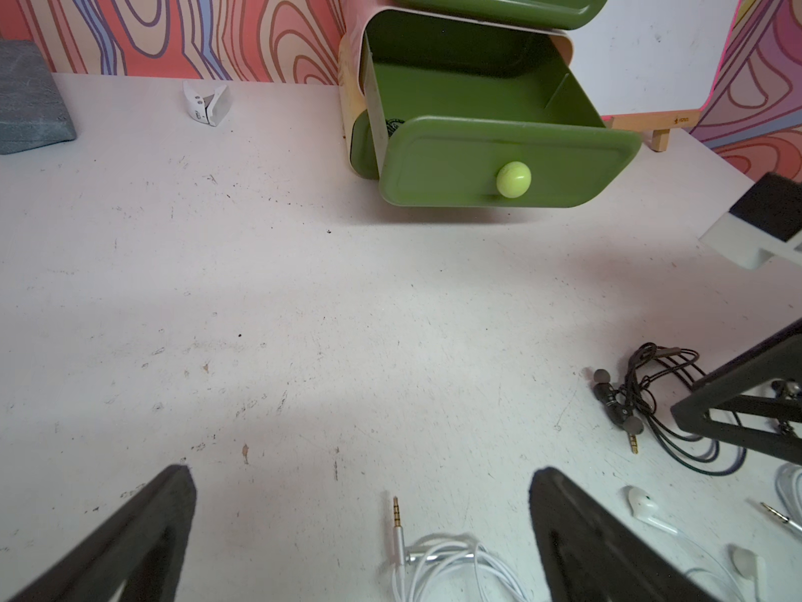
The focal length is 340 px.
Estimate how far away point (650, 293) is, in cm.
34.4
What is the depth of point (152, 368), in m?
0.226
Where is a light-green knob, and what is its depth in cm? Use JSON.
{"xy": [513, 180], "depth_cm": 24.3}
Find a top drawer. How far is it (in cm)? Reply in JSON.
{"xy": [476, 99], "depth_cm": 34.2}
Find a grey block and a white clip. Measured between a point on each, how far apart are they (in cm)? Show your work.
Grey block: at (8, 86), depth ≈ 32.7 cm
White clip: at (209, 109), depth ≈ 38.2 cm
Gap across the image ≈ 17.0 cm
Depth gap = 38.2 - 32.7 = 5.5 cm
Distance = √(gap across the image² + depth gap²) = √(17.0² + 5.5²) = 17.9 cm
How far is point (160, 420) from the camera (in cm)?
20.9
